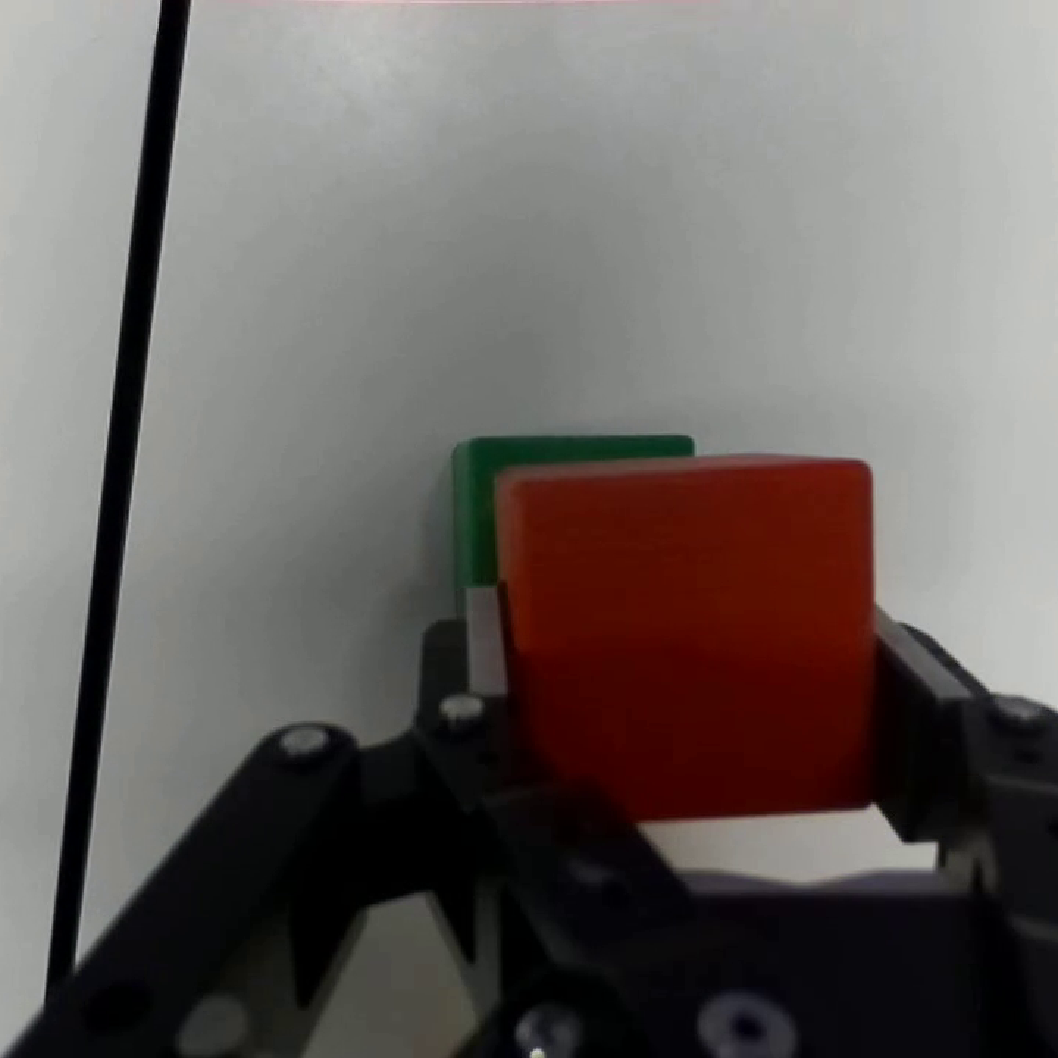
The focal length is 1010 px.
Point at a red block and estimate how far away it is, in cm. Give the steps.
Location: (684, 563)
Opposite edges: (508, 645), (873, 630)
Span in pixels = √((873 − 508)² + (645 − 630)²) = 365 px
Actual span ≈ 5.2 cm
Distance = focal length × actual span / span in pixels = 1010 × 5.2 / 365 = 14.4 cm
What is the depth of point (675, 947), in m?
0.079
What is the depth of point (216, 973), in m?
0.084
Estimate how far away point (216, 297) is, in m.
0.255
